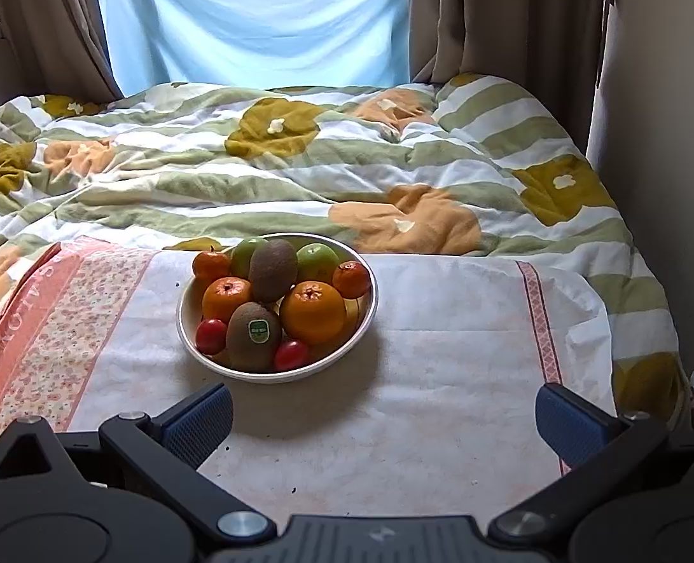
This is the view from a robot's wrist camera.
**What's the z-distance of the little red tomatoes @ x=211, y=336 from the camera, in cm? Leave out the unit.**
42.1

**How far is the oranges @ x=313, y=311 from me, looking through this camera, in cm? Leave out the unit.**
42.5

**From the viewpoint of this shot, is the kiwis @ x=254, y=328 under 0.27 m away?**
No

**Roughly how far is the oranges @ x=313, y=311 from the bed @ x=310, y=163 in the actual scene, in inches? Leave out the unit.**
26.2

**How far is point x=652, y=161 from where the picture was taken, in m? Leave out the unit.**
0.997

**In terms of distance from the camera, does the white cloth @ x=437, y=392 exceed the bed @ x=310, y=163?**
No

